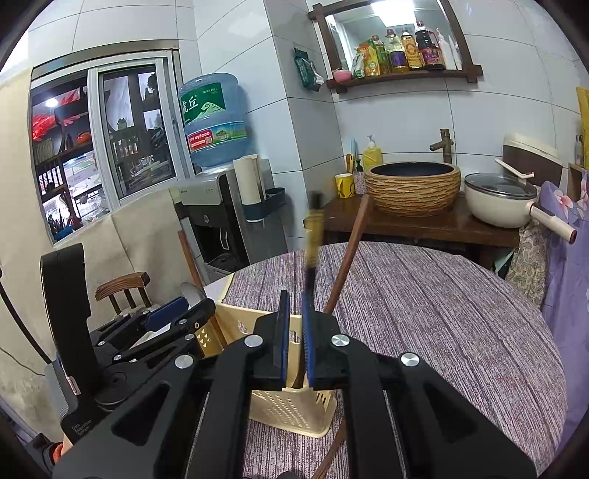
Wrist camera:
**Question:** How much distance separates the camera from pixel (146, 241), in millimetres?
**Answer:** 830

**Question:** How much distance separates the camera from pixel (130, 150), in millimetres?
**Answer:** 782

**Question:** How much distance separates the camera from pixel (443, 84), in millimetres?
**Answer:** 661

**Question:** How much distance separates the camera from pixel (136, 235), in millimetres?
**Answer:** 789

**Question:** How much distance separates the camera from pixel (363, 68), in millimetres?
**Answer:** 770

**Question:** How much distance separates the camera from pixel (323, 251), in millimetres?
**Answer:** 597

